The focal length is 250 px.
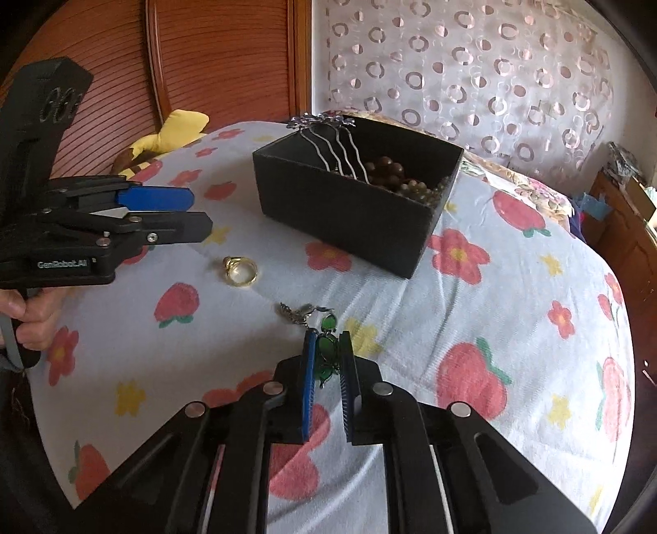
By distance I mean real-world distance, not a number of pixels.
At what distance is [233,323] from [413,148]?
208 millimetres

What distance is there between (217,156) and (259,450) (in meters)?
0.342

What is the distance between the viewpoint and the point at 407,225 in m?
0.128

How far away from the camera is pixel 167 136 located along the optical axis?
493 millimetres

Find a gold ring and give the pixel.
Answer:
(240,271)

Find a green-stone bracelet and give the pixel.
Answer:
[325,349]

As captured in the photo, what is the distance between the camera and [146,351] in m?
0.121

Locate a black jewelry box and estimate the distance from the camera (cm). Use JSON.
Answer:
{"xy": [353, 214], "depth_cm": 14.5}

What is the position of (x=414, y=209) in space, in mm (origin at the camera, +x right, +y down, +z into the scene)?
(44, -34, 119)

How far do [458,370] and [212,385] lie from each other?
0.430 feet

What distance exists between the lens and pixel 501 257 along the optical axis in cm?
17.3

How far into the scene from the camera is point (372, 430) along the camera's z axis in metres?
0.066

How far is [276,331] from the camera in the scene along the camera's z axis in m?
0.134

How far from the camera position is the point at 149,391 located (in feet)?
0.347

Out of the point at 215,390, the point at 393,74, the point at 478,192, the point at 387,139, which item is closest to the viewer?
the point at 215,390

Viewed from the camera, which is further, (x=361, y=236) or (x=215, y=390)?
(x=361, y=236)

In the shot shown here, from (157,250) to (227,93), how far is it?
944 mm

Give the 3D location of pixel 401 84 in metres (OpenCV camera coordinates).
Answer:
(0.560, -1.459, 1.444)

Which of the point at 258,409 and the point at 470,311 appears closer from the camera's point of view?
the point at 258,409

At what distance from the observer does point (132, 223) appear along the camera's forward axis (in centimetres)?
9.2

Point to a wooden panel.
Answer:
(222, 62)
